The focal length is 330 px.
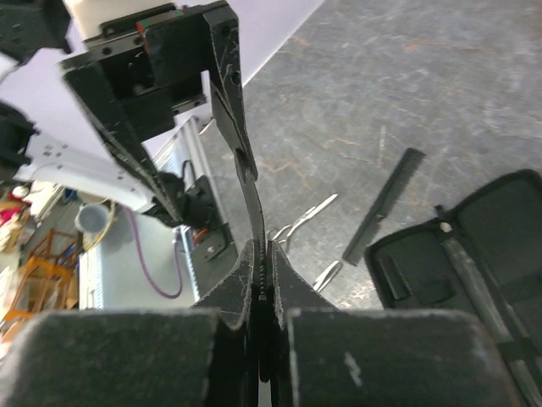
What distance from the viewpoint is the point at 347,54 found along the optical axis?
0.591 m

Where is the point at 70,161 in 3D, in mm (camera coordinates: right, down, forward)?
(-292, -63, 482)

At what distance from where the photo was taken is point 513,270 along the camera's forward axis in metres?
0.341

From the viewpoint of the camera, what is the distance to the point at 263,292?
3.58 inches

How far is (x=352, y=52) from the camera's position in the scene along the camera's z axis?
0.586m

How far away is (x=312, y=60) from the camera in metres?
0.645

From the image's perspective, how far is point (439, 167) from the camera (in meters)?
0.432

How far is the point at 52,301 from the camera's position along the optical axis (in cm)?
257.1

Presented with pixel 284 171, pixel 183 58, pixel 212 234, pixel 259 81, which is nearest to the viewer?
pixel 183 58

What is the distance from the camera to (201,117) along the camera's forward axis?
2.807ft

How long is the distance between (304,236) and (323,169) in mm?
116

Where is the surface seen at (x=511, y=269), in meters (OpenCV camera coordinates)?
(0.253, 0.068, 0.343)

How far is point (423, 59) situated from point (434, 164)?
17.5 cm

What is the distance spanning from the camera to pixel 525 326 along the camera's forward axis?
12.73 inches

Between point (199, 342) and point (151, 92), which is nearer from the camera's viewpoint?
point (199, 342)

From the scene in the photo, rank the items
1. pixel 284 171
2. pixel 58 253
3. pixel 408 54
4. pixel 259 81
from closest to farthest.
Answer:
pixel 408 54 < pixel 284 171 < pixel 259 81 < pixel 58 253

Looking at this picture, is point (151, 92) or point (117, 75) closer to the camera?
point (117, 75)

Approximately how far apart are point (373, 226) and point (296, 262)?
13.5cm

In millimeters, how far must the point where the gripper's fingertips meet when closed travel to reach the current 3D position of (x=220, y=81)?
138

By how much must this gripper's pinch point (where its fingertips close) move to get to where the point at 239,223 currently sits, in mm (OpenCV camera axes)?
(-56, 16, 489)

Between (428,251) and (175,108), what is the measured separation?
0.328 meters

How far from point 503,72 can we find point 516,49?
0.032 meters

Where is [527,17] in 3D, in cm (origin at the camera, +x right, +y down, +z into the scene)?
(32.7, -23.7, 41.8)

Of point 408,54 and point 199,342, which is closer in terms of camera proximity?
point 199,342

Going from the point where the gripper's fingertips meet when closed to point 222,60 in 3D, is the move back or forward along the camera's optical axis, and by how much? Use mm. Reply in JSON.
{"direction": "forward", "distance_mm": 74}

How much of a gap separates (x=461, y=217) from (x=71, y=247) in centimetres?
307.4

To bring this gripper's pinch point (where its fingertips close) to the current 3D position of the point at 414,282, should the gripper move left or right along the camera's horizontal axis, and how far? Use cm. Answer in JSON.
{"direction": "right", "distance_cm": 17.6}
